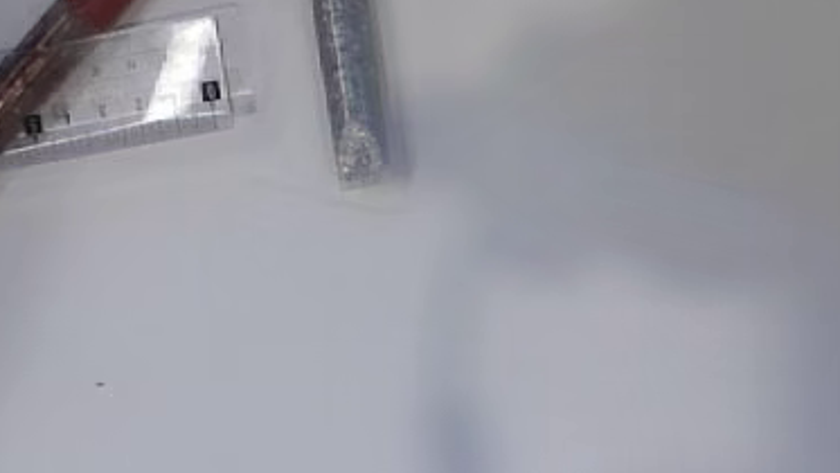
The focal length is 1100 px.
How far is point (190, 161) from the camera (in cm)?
30.3
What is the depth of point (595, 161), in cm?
28.6
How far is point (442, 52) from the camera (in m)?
0.290
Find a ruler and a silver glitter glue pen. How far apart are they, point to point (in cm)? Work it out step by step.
Ruler: at (156, 79), depth ~ 30.0 cm
Silver glitter glue pen: at (352, 77), depth ~ 28.4 cm
Offset across the image ~ 5.5 cm
Depth offset = 30.0 - 28.4 = 1.6 cm
Total distance = sqrt(offset across the image**2 + depth offset**2) = sqrt(5.5**2 + 1.6**2) = 5.7 cm
